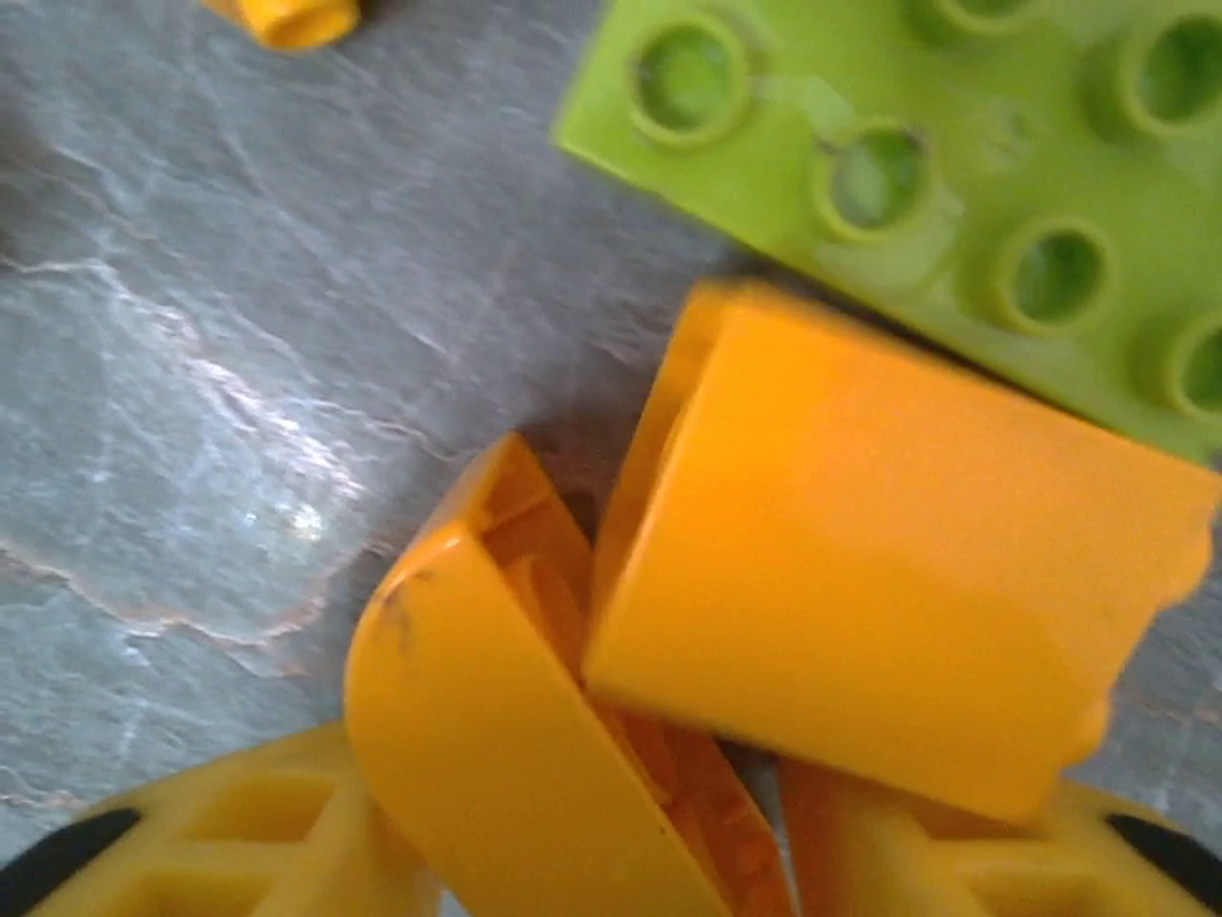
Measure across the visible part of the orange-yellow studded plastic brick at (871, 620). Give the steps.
Actual size ≈ 3.1 cm
Edge pixels: (815, 760), (970, 375)
Size in the image = sqrt((970 - 815)^2 + (760 - 375)^2) = 415 px
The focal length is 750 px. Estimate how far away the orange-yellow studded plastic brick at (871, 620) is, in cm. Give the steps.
Depth = focal length * actual size / size in the image = 750 * 3.1 / 415 = 5.6 cm
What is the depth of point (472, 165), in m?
0.077
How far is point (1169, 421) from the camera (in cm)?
6.1
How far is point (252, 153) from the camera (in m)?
0.077
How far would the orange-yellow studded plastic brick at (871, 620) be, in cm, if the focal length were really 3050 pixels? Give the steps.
Depth = focal length * actual size / size in the image = 3050 * 3.1 / 415 = 22.8 cm
